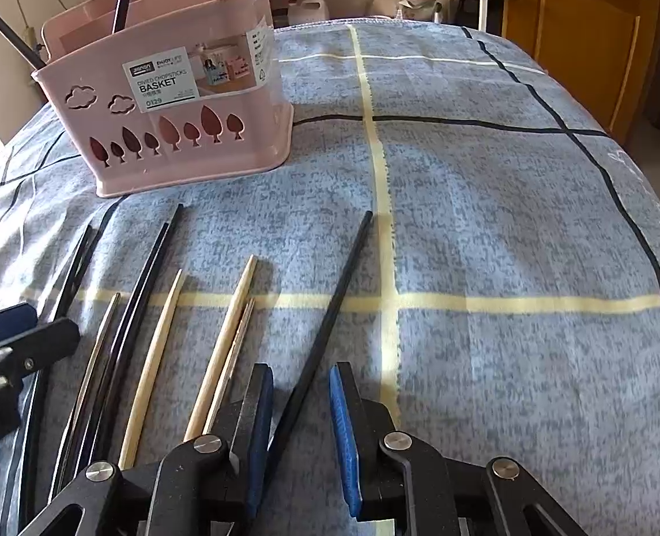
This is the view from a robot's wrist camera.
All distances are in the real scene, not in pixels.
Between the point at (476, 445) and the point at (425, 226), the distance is 100 mm.
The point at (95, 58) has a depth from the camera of 138 mm.
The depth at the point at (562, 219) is 164 mm.
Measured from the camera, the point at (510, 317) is 133 mm away.
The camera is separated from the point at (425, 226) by 165 mm.
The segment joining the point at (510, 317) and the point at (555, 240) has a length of 59 mm.
